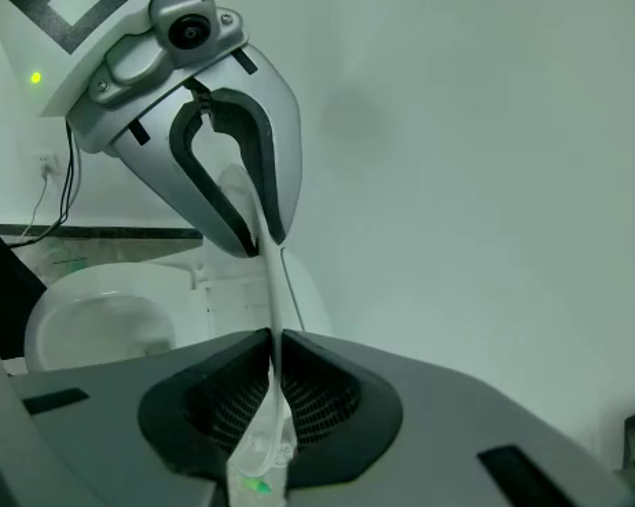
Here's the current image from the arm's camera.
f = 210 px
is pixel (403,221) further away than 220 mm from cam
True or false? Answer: True
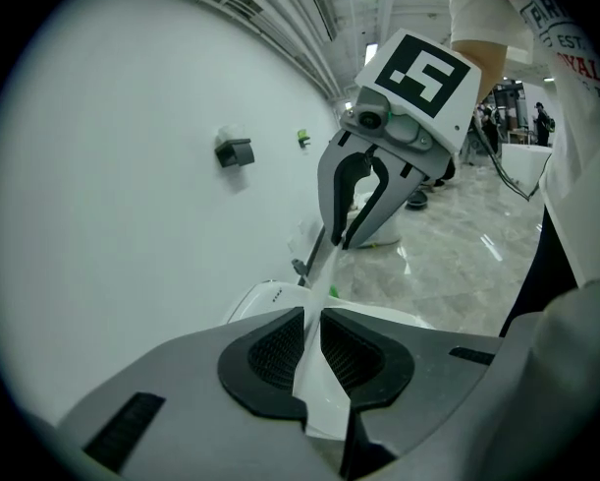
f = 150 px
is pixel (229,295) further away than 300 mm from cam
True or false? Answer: True
